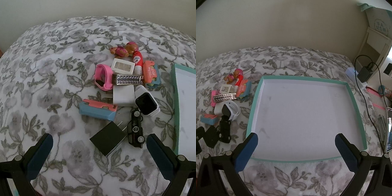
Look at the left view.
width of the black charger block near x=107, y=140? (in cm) About 5.0 cm, judging by the image.
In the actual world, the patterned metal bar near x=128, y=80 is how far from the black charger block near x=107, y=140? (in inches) My estimate is 4.7 in.
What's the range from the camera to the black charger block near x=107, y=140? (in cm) 17.4 cm from the camera.
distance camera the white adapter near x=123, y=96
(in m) 0.206 m or so.
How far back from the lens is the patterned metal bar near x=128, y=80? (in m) It's about 0.209 m away.
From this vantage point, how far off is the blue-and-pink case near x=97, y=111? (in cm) About 19.6 cm from the camera.
